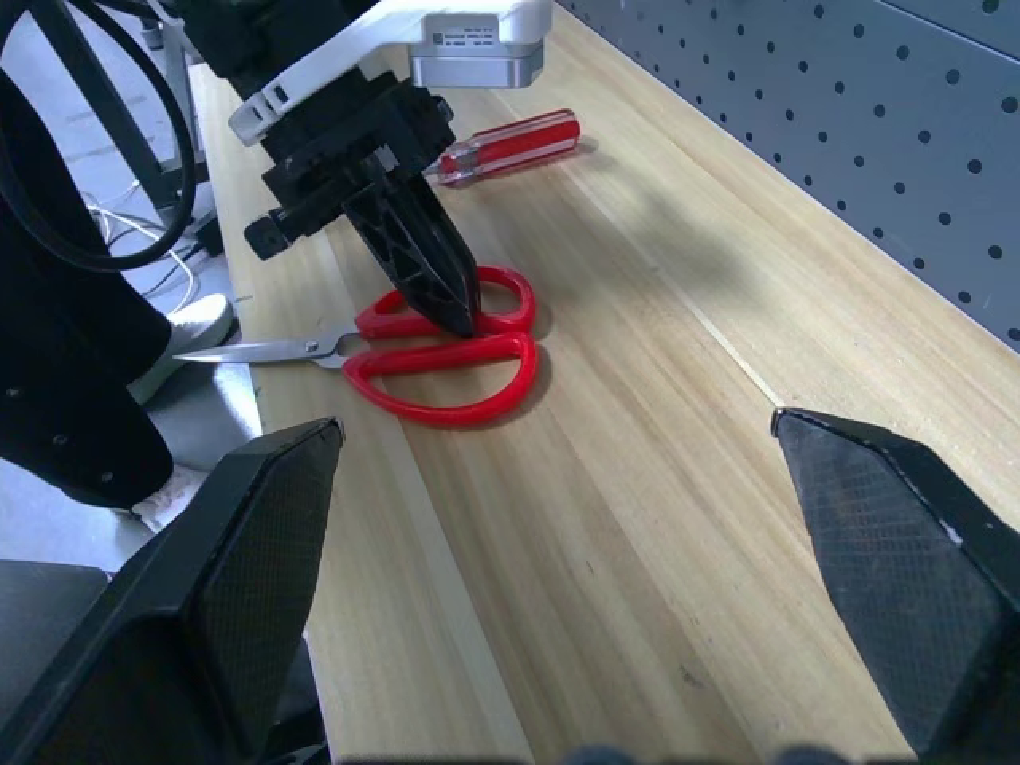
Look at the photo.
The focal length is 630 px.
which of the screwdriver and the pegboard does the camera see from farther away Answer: the screwdriver
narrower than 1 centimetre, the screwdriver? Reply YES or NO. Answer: NO
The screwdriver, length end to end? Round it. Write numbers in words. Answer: nine centimetres
